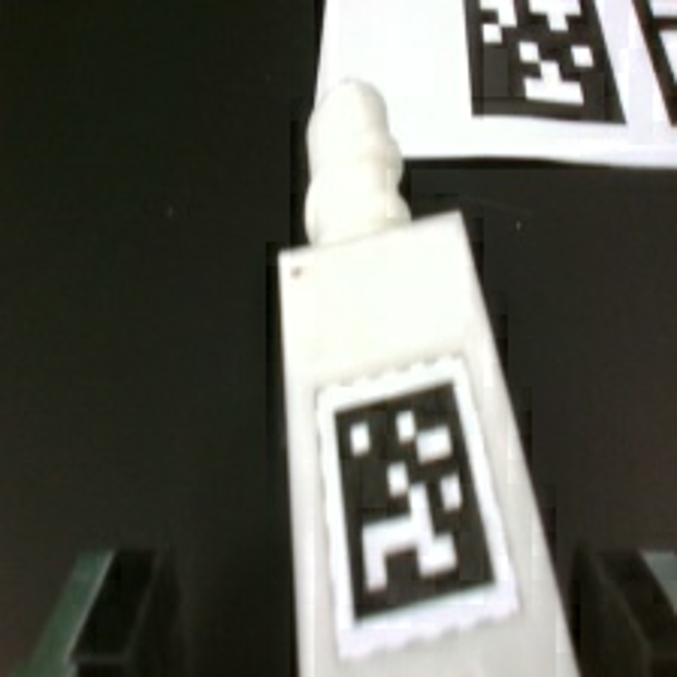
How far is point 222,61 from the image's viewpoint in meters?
0.174

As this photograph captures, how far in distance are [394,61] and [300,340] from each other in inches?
3.98

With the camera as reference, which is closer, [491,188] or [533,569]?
[533,569]

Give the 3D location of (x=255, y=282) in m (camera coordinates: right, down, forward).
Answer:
(-0.025, -0.008, 0.134)

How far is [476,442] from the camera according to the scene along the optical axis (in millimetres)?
75

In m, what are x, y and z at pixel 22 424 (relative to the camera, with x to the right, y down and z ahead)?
(-0.080, 0.013, 0.119)

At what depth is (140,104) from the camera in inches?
6.57

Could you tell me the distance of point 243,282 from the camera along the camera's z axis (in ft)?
0.439

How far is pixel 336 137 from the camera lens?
113 mm

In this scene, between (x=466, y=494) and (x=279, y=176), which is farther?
(x=279, y=176)

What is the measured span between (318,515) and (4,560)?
0.262 feet

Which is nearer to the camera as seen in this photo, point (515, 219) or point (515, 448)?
point (515, 448)

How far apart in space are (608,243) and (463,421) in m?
0.081

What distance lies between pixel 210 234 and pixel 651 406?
119 millimetres

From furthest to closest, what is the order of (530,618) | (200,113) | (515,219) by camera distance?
1. (200,113)
2. (515,219)
3. (530,618)

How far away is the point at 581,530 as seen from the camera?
103mm

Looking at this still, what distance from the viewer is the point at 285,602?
3.94 inches

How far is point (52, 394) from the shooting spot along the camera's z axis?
0.122 meters

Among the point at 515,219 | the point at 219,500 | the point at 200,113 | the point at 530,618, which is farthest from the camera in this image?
the point at 200,113

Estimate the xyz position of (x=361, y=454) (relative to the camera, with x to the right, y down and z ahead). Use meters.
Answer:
(0.003, 0.011, 0.076)

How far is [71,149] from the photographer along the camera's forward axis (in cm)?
15.9

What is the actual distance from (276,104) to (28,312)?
0.270 ft
